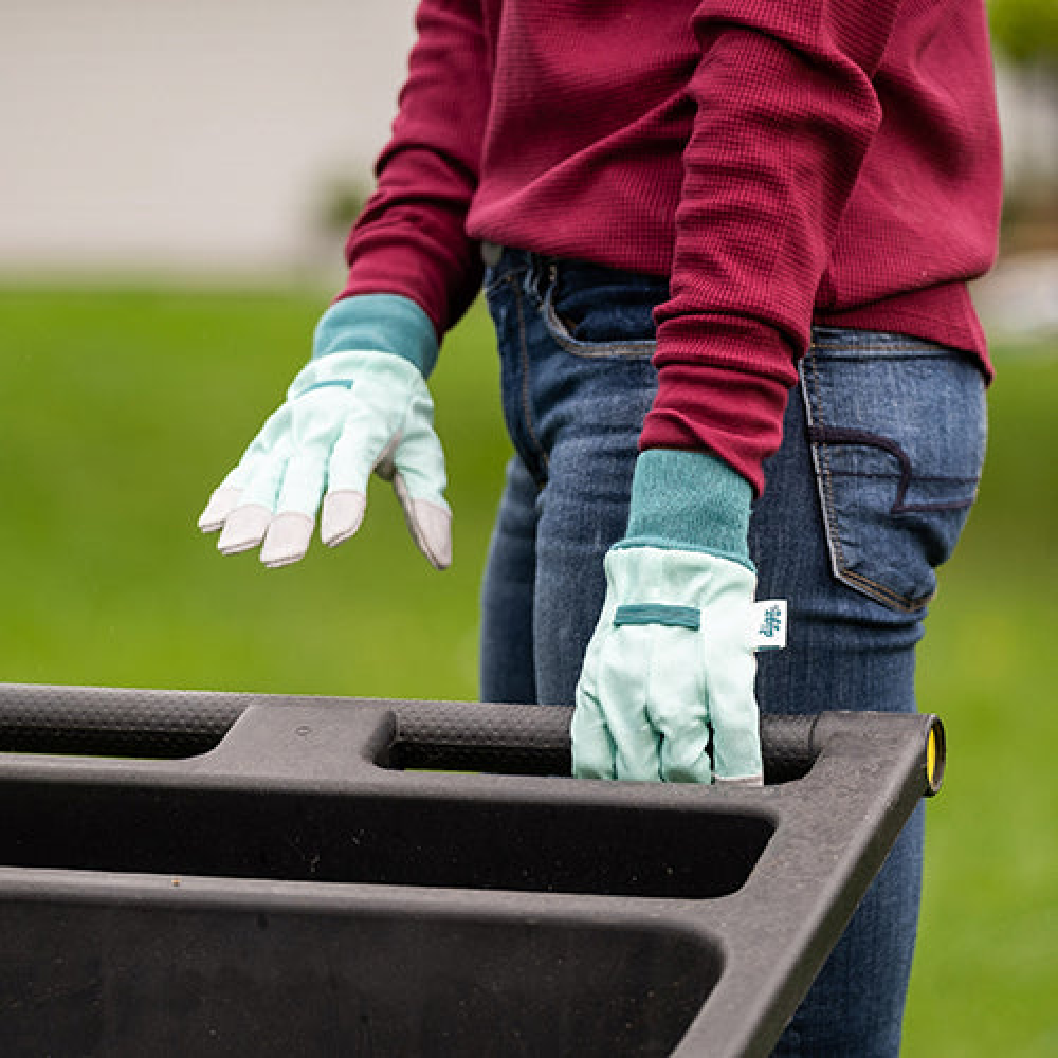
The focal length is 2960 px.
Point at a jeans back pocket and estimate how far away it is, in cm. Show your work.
Pixel: (894, 458)
Edges: (885, 335), (904, 610)
Size in pixels = sqrt((904 - 885)^2 + (610 - 335)^2) = 276 px
Physical size ≈ 16.6 cm
Depth = focal length * physical size / size in pixels = 2960 * 16.6 / 276 = 178.0 cm
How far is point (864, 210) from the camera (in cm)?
178.1
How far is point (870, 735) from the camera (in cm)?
157.3
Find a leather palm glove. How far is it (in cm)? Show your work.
Pixel: (678, 635)
Edges: (661, 779), (699, 453)
Size in pixels = sqrt((699 - 661)^2 + (779 - 453)^2) = 328 px
Physical size ≈ 18.4 cm
Depth = focal length * physical size / size in pixels = 2960 * 18.4 / 328 = 166.0 cm
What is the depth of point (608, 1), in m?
1.821
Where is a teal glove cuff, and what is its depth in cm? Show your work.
Pixel: (688, 504)
Edges: (633, 483), (748, 527)
Size in pixels = sqrt((748 - 633)^2 + (527 - 483)^2) = 123 px
Physical size ≈ 6.9 cm
Depth = focal length * physical size / size in pixels = 2960 * 6.9 / 123 = 166.0 cm
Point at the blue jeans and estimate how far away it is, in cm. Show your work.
Pixel: (805, 549)
Edges: (576, 263), (894, 1050)
Size in pixels = sqrt((894 - 576)^2 + (1050 - 263)^2) = 849 px
Physical size ≈ 51.5 cm
Depth = focal length * physical size / size in pixels = 2960 * 51.5 / 849 = 179.6 cm
